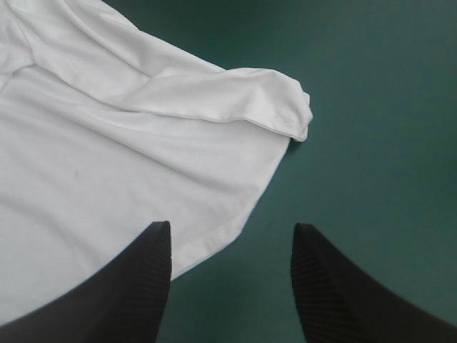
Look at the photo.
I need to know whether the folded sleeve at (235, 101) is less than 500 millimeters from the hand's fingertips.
yep
